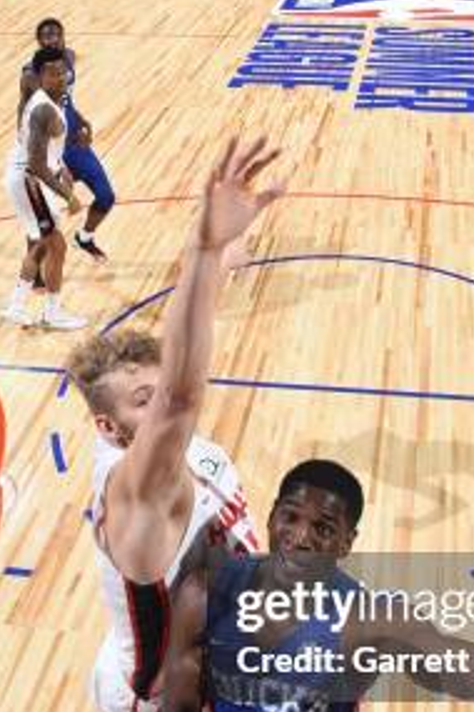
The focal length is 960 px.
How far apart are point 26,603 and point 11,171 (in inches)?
106

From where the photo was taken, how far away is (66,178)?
5914mm

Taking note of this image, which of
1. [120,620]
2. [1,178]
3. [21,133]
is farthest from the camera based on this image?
[1,178]

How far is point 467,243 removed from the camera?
21.7 ft

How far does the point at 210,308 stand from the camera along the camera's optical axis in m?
1.67

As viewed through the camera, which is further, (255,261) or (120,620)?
(255,261)

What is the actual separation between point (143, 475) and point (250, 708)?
27.5 inches

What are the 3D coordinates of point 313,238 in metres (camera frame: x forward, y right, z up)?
(6.83, 0.55, 0.83)

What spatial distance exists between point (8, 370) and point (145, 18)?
323 inches

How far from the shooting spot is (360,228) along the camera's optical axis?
22.7 ft

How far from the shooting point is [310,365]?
5398 millimetres

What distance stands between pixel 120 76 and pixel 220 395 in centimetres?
616

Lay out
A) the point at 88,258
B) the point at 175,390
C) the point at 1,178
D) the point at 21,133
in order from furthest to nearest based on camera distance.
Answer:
the point at 1,178, the point at 88,258, the point at 21,133, the point at 175,390

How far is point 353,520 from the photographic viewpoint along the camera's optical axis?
2174mm

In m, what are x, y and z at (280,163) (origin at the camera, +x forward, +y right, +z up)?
(8.18, 0.38, 1.62)

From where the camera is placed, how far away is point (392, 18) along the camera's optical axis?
1213 centimetres

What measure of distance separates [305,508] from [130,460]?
1.59 ft

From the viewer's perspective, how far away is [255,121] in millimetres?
9013

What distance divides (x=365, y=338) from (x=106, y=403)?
10.7ft

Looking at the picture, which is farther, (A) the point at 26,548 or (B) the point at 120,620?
(A) the point at 26,548

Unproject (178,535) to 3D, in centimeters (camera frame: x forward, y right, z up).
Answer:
(206, -12, -38)

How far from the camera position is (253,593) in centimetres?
224

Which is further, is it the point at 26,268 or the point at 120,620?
the point at 26,268
